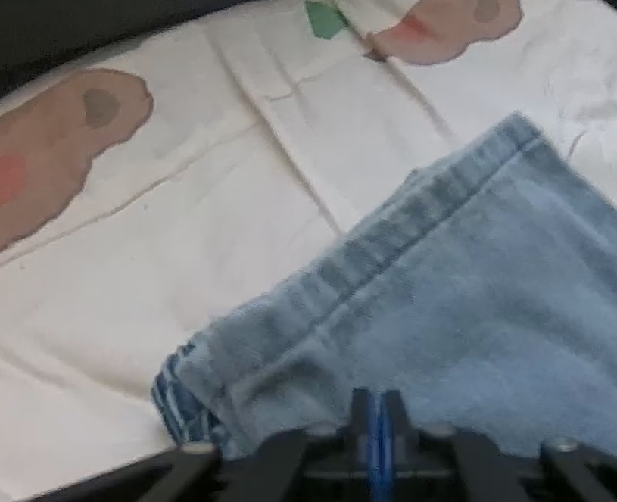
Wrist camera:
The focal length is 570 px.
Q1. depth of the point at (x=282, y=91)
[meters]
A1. About 0.322 metres.

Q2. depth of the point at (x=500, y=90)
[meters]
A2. About 0.354 metres.

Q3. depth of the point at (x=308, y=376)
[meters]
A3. About 0.150 metres.

